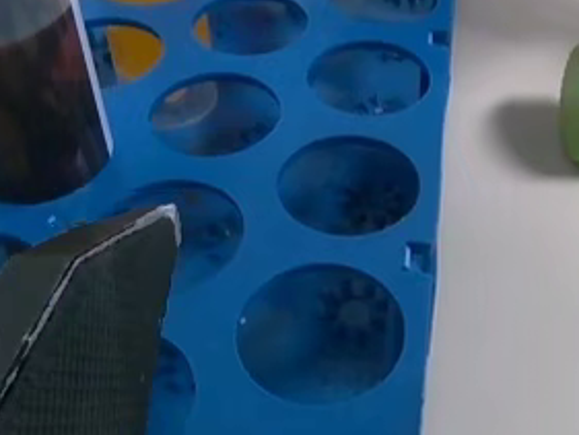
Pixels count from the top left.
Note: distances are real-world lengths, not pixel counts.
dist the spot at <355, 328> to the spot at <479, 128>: 0.100 m
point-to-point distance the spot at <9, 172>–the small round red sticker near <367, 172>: no small round red sticker visible
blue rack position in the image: <345, 262>
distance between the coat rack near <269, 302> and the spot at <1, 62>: not visible
